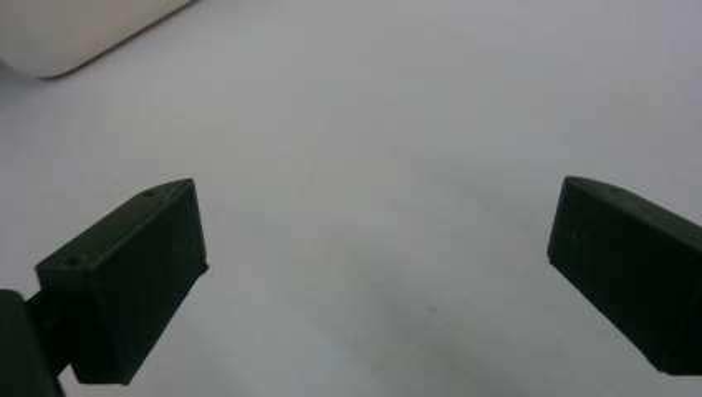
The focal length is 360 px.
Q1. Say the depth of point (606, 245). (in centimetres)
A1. 7.6 cm

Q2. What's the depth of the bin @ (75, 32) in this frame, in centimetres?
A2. 29.8 cm

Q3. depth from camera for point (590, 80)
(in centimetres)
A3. 23.3 cm

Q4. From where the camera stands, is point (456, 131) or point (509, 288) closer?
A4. point (509, 288)

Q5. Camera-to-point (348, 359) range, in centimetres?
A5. 15.0 cm

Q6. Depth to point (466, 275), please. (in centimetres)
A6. 16.5 cm

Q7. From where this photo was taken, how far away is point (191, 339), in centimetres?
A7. 16.3 cm

